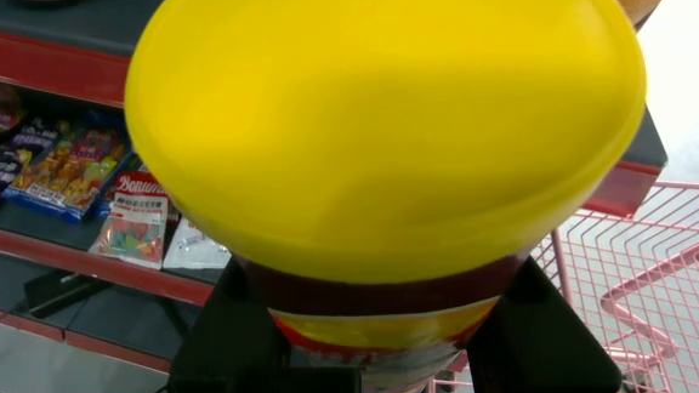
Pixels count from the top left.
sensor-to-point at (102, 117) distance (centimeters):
79.4
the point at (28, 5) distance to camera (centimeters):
33.7
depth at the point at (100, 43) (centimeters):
30.8
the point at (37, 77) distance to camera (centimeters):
32.0
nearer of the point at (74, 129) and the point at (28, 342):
point at (74, 129)
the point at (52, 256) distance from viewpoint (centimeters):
66.1
